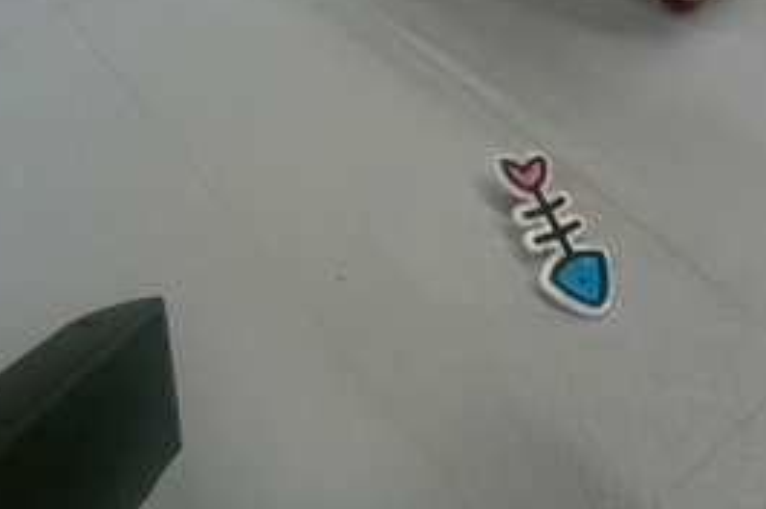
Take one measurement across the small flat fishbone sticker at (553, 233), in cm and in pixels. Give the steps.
Actual span ≈ 2.0 cm
Edges: (523, 246), (582, 222)
Apparent span = √((582 - 523)² + (246 - 222)²) = 64 px
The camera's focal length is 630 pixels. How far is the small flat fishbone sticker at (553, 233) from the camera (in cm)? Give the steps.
Distance from the camera = focal length × actual span / apparent span = 630 × 2.0 / 64 = 19.7 cm
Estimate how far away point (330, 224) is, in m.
0.204
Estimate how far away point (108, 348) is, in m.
0.074
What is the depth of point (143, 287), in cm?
20.1
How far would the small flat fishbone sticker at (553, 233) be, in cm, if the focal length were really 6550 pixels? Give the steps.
Distance from the camera = focal length × actual span / apparent span = 6550 × 2.0 / 64 = 204.7 cm
